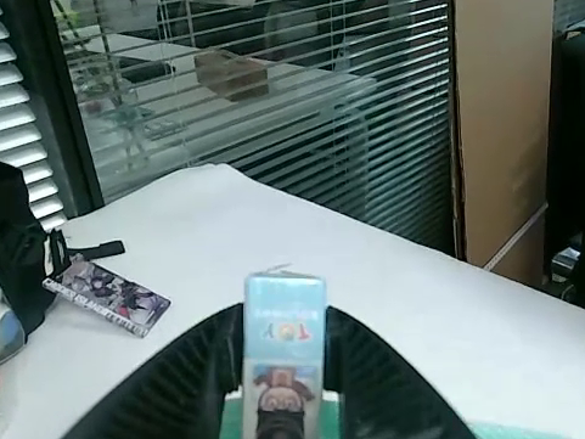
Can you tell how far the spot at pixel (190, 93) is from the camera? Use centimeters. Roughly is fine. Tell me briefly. Roughly 75 centimeters from the viewpoint.
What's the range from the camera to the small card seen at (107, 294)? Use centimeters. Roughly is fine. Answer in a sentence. It's about 45 centimeters away.
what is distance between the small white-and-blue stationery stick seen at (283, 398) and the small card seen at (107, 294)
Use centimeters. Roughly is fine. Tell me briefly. Close to 36 centimeters.
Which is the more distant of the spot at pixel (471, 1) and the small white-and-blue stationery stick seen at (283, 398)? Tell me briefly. Farther: the spot at pixel (471, 1)
